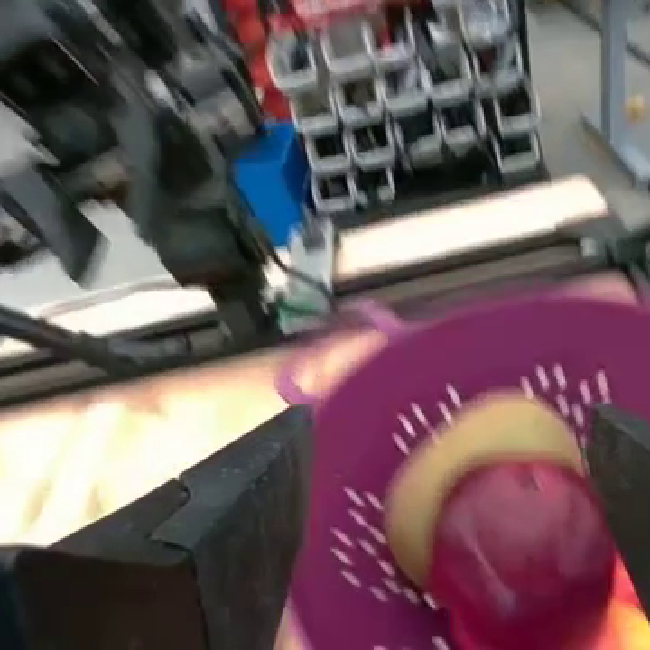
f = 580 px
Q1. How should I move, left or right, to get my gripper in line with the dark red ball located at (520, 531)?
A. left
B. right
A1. B

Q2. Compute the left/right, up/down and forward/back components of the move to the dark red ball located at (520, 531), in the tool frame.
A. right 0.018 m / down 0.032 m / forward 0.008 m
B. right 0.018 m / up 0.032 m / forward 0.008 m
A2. A

